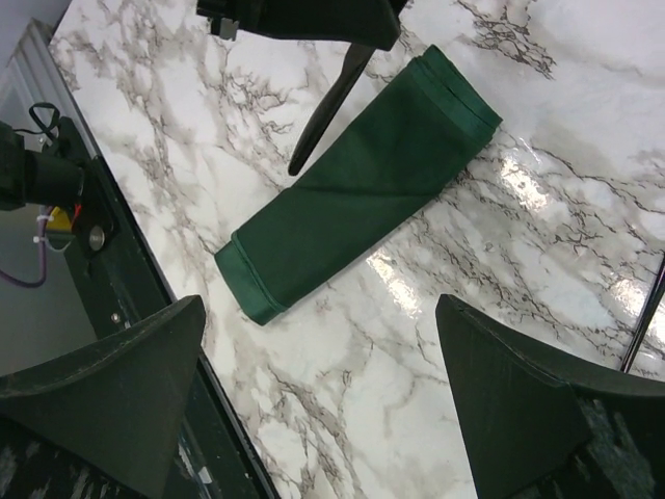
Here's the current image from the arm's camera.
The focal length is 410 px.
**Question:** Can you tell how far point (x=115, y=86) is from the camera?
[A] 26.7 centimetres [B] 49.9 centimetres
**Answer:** B

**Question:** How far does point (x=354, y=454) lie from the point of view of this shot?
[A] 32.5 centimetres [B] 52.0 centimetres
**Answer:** A

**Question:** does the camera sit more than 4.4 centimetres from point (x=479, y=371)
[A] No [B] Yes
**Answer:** B

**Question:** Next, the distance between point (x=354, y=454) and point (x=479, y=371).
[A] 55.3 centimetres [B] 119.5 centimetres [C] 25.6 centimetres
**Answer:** C

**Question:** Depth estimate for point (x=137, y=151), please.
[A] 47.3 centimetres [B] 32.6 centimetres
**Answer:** A

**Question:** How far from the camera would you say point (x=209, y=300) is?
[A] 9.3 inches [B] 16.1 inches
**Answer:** B

